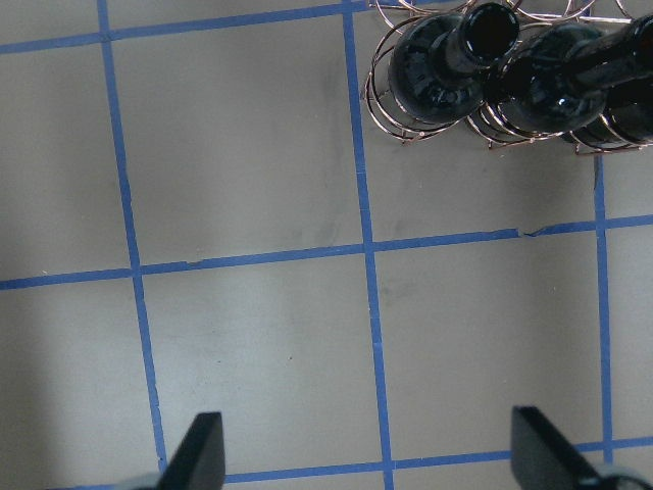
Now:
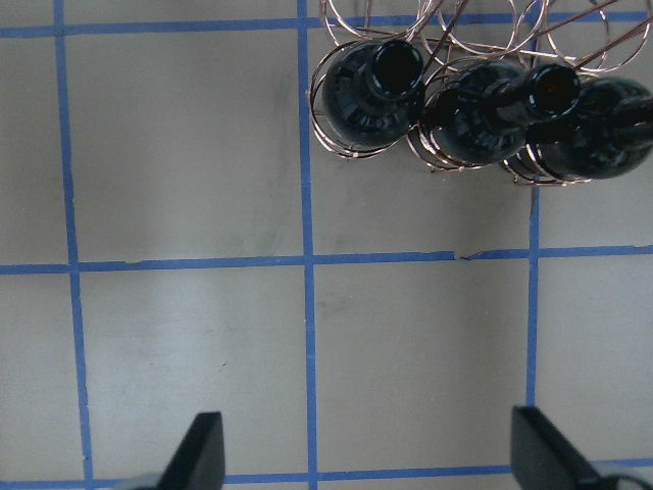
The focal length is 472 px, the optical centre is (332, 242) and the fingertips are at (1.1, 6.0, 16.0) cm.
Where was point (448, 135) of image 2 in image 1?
[522, 104]
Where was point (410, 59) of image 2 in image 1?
[507, 21]
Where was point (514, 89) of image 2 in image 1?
[610, 47]
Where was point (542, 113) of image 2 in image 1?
[640, 69]
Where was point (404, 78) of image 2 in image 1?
[501, 40]
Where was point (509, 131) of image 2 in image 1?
[591, 95]
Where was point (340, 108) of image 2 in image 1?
[410, 85]
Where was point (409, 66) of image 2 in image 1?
[507, 28]
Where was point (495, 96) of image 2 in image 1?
[575, 60]
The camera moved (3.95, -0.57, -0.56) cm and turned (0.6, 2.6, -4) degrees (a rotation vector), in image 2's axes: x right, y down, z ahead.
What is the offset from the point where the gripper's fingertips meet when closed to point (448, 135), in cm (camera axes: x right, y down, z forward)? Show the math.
Same point in image 1: (522, 104)
Lens distortion: small
Without the rotation = (522, 104) rotated by (-0.6, -2.6, 4) degrees = (506, 124)
Disparity in x = 506 - 448 = 58 px
Pixels from centre = 506 - 332 = 174 px
Depth = (focal length * move right - pixels from centre * move ahead) / disparity = (472 * 3.95 - 174 * (-0.56)) / 58 = (1864.4 - (-97.44)) / 58 = 1961.84 / 58 = 33.8 cm
Right of the camera = (x - centre x) * depth / focal length = (448 - 332) * 33.8 / 472 = 8.3 cm
Down from the camera = (y - centre y) * depth / focal length = (135 - 242) * 33.8 / 472 = -7.7 cm
Offset = (right, down, depth) - fingertips = (8.3, -7.7, 33.8) - (1.1, 6.0, 16.0) = (7.2, -13.7, 17.8) cm
Between the fingers? no
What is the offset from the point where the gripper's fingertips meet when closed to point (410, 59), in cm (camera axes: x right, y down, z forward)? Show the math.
Same point in image 1: (507, 21)
Lens distortion: small
Without the rotation = (507, 21) rotated by (-0.6, -2.6, 4) degrees = (497, 42)
Disparity in x = 497 - 410 = 87 px
Pixels from centre = 497 - 332 = 165 px
Depth = (focal length * move right - pixels from centre * move ahead) / disparity = (472 * 3.95 - 165 * (-0.56)) / 87 = (1864.4 - (-92.4)) / 87 = 1956.8 / 87 = 22.5 cm
Right of the camera = (x - centre x) * depth / focal length = (410 - 332) * 22.5 / 472 = 3.7 cm
Down from the camera = (y - centre y) * depth / focal length = (59 - 242) * 22.5 / 472 = -8.7 cm
Offset = (right, down, depth) - fingertips = (3.7, -8.7, 22.5) - (1.1, 6.0, 16.0) = (2.6, -14.7, 6.5) cm
Between the fingers? no
